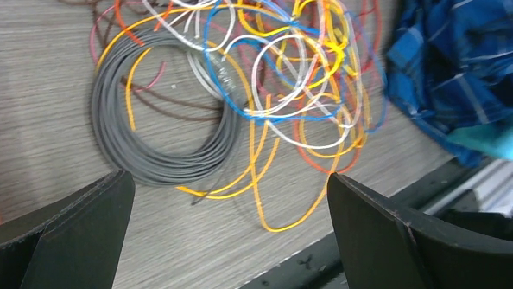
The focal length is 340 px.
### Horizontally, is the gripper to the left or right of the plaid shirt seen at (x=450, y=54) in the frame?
left

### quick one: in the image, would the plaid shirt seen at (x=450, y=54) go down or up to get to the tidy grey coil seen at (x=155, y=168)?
down

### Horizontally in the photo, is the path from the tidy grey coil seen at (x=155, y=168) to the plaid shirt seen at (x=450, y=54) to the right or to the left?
right

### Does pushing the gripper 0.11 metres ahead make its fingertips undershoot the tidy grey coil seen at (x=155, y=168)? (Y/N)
N

